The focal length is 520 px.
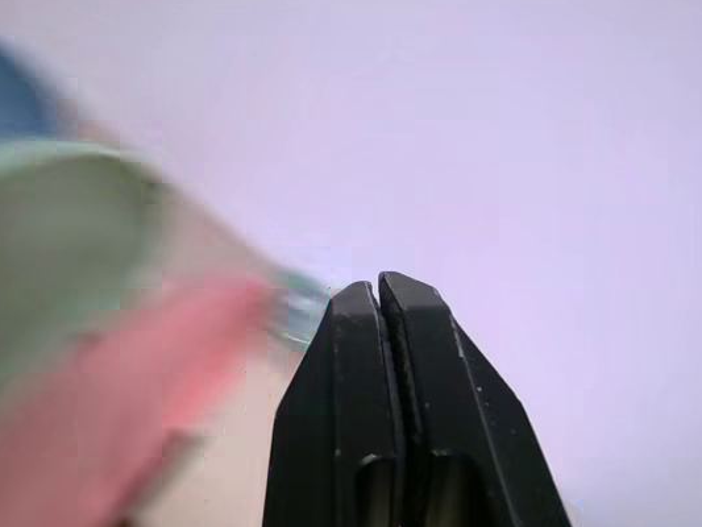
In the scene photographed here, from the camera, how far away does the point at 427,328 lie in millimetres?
73

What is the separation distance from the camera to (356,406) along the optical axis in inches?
2.47

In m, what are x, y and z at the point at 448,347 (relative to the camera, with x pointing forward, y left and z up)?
(0.070, -0.013, -0.011)

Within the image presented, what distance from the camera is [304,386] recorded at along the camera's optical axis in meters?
0.07

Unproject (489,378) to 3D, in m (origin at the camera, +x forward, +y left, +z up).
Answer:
(0.068, -0.018, -0.015)

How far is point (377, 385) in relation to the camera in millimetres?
66

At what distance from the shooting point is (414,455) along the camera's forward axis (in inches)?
2.48

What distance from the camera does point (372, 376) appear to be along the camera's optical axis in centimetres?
6.7

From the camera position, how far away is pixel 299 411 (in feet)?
0.21

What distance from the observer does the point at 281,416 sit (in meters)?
0.06

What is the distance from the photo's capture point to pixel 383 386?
6.5 cm

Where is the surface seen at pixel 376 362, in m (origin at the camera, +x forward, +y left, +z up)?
(0.069, -0.003, -0.013)
